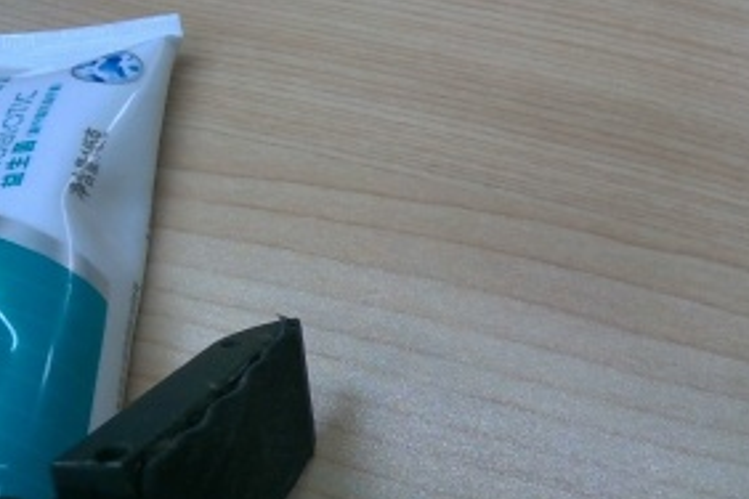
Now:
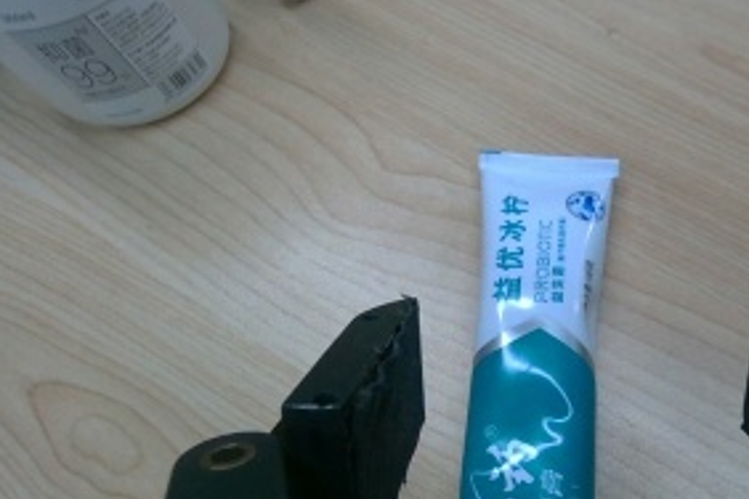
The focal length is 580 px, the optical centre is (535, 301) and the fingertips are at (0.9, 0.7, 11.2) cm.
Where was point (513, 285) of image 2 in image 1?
out of view
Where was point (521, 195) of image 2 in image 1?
[4, 72]
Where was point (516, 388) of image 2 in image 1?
out of view
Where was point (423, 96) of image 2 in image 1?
out of view
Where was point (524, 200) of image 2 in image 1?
[5, 77]
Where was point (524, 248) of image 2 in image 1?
out of view
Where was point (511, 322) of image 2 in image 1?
out of view
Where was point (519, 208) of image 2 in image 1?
out of view
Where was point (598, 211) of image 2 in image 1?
[130, 71]
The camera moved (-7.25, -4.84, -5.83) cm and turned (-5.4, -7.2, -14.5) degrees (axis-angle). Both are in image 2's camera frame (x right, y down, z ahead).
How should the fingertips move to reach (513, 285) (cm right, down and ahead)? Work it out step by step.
Same point in image 1: out of view, so can't triangulate
Estimated depth ≈ 16.3 cm
Right of the camera = (x - centre x) · depth / focal length = (513 - 535) · 16.3 / 580 = -0.6 cm
Down from the camera = (y - centre y) · depth / focal length = (285 - 301) · 16.3 / 580 = -0.4 cm
Offset = (right, down, depth) - fingertips = (-0.6, -0.4, 16.3) - (0.9, 0.7, 11.2) = (-1.5, -1.1, 5.1) cm
Between the fingers? no
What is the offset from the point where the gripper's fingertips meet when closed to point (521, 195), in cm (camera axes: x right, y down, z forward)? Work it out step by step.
Same point in image 1: (4, 72)
Lens distortion: small
Without the rotation = (4, 72) rotated by (5.4, 7.2, 14.5) degrees = (176, -82)
Parallax in x = 176 - 521 = -345 px
Pixels from centre = 176 - 535 = -359 px
Depth = (focal length · move right - pixels from centre · move ahead) / parallax = (580 · (-7.25) - (-359) · (-5.83)) / (-345) = (-4205 - 2092.97) / (-345) = -6297.97 / (-345) = 18.3 cm
Right of the camera = (x - centre x) · depth / focal length = (521 - 535) · 18.3 / 580 = -0.4 cm
Down from the camera = (y - centre y) · depth / focal length = (195 - 301) · 18.3 / 580 = -3.3 cm
Offset = (right, down, depth) - fingertips = (-0.4, -3.3, 18.3) - (0.9, 0.7, 11.2) = (-1.3, -4.0, 7.1) cm
Between the fingers? no
